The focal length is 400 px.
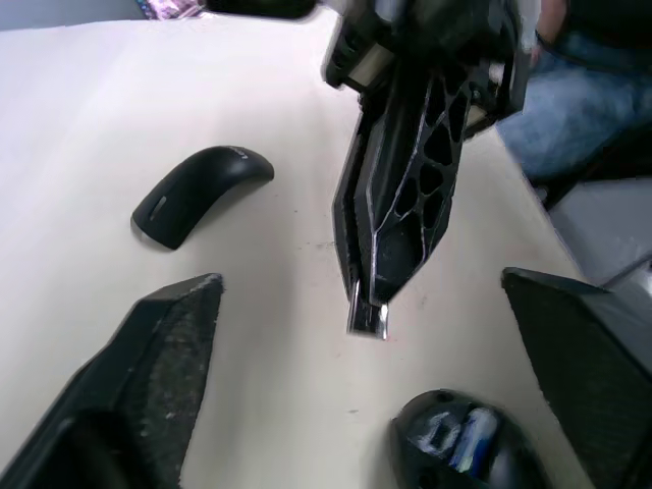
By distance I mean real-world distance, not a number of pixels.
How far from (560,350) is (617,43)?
102.0 cm

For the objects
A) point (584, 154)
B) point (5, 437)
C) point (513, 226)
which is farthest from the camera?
point (584, 154)

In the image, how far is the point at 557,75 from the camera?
0.823 m

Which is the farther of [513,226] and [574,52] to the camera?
[574,52]

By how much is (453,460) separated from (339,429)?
5.6 cm

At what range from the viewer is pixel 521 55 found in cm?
12.2

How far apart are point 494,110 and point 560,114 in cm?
81.5

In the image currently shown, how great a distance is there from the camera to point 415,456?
0.165 metres

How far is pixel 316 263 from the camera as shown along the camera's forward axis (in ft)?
0.861

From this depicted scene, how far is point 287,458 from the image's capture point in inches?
7.36

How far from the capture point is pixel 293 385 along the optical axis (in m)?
0.210

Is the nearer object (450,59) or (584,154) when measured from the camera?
(450,59)

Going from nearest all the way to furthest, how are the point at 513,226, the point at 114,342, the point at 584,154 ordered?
the point at 114,342, the point at 513,226, the point at 584,154

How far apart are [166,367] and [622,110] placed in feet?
3.319

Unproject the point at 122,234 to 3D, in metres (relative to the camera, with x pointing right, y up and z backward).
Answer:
(-0.151, 0.007, -0.294)

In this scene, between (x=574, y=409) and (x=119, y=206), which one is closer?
(x=574, y=409)

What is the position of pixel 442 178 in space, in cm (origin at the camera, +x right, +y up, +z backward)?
(3.1, 1.7, -10.8)

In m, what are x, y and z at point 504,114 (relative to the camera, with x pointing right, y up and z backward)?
(0.055, 0.040, -0.124)

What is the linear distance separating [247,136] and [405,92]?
0.915 feet

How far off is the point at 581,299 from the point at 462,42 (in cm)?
7.3

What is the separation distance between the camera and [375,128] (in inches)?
4.47

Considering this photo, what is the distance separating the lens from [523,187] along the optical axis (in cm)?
29.5

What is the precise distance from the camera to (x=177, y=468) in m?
0.069
